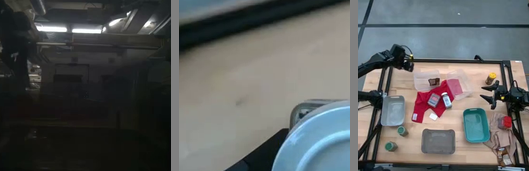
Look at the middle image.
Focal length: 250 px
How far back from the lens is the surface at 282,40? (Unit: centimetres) The surface at 282,40 sits about 26.6 centimetres away.
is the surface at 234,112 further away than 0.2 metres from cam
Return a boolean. True
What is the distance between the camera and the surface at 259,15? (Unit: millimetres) Estimated at 268 millimetres.
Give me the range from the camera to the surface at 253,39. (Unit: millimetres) I'd estimate 270 millimetres.
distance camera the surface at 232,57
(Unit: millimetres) 268 millimetres, roughly.
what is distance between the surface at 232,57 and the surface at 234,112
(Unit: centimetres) Estimated: 5.6 centimetres.
